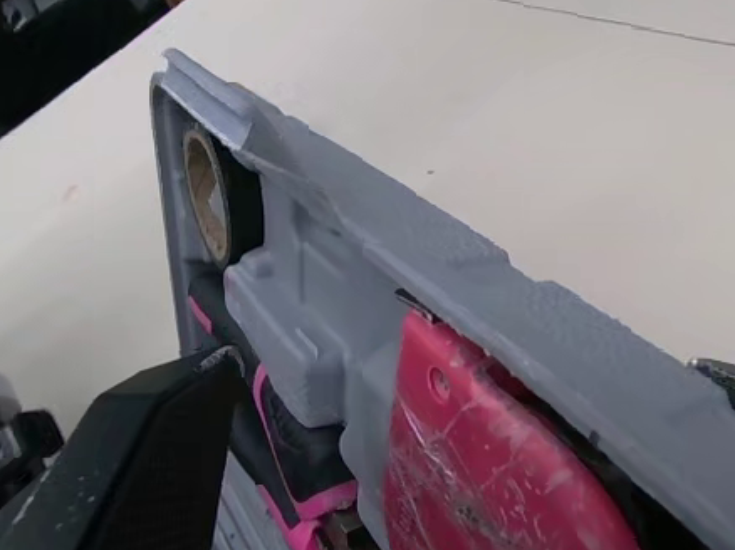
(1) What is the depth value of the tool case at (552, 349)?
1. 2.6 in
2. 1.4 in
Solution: 1.
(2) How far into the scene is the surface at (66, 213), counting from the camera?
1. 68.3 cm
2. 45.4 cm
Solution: 2.
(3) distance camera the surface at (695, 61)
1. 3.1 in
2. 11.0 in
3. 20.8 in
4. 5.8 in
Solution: 2.
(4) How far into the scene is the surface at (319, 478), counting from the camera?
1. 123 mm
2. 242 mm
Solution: 1.
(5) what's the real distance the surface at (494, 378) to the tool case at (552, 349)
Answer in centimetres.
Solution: 0.8 cm
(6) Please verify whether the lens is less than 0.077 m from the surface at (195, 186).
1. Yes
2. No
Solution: 2.
